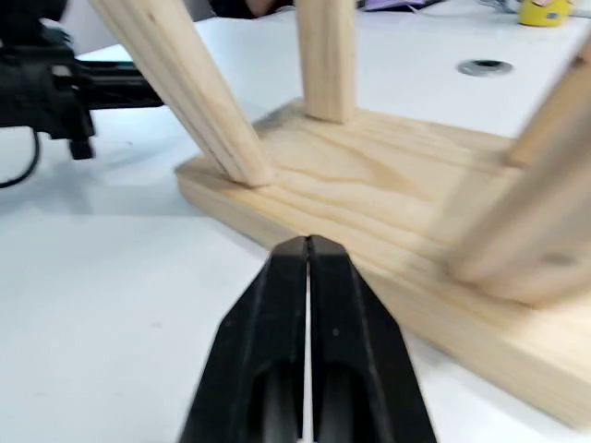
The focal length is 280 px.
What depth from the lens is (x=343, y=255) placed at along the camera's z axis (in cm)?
8.1

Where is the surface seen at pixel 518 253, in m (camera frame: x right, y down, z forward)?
(0.068, 0.006, 0.087)

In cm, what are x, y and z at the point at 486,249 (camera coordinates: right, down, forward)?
(6.3, 0.5, 9.5)

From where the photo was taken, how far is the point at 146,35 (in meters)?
0.121

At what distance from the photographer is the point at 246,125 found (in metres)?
0.158

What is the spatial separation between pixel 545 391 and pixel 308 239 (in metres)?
0.100

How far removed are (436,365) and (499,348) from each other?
25mm

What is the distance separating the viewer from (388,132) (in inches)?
8.08

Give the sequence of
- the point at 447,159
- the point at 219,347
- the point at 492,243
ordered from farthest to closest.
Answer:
1. the point at 447,159
2. the point at 492,243
3. the point at 219,347

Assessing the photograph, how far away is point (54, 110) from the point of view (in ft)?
0.590

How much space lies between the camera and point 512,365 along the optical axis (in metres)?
0.102

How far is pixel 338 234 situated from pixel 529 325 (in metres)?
0.081

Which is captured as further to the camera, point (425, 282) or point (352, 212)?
point (352, 212)

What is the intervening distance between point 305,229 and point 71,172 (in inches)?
10.66

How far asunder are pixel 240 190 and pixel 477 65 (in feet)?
1.184

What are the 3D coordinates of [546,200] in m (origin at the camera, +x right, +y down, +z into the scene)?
(0.062, -0.009, 0.071)

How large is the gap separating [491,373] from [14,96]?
0.968ft

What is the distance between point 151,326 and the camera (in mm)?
146

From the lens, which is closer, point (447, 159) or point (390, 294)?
point (390, 294)

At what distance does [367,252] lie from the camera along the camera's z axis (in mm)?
130

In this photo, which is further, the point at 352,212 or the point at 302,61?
the point at 302,61

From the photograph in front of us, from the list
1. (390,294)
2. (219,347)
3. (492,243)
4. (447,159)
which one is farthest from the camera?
(447,159)

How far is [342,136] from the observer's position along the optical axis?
0.210 meters
